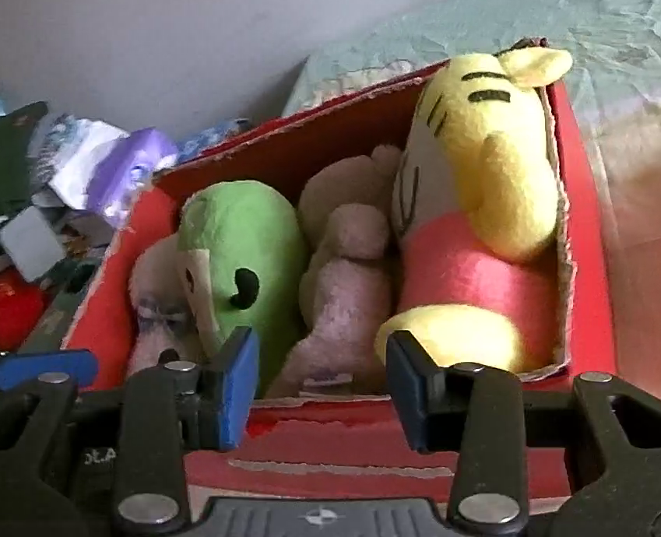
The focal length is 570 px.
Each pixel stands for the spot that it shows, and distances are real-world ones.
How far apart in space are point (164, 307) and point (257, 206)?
0.098 meters

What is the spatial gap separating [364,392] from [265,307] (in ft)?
0.285

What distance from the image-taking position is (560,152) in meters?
0.206

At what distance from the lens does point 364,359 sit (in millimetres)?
222

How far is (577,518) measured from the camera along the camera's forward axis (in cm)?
5.5

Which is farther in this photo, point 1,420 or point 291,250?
point 291,250

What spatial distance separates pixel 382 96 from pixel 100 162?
51.2 centimetres

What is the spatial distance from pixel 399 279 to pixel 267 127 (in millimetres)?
154

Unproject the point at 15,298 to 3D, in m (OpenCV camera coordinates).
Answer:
(-0.392, 0.047, 0.644)

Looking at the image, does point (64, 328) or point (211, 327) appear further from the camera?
point (64, 328)

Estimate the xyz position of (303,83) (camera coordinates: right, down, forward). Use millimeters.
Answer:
(-32, -220, 661)

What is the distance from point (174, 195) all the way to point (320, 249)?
0.579 feet

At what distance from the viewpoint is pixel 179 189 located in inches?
15.85

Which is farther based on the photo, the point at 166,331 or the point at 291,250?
the point at 166,331

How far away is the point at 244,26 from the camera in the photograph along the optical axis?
0.695m

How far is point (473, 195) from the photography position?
0.204 metres

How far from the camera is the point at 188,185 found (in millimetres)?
397

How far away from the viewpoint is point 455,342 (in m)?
0.164

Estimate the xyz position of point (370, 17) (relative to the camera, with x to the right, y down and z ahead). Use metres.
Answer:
(0.050, -0.305, 0.655)

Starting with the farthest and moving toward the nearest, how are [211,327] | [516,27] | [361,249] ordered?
[516,27] → [211,327] → [361,249]

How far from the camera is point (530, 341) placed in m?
0.173

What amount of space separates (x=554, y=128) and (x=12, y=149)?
0.698m

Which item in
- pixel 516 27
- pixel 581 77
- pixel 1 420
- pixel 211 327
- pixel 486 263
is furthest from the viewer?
pixel 516 27
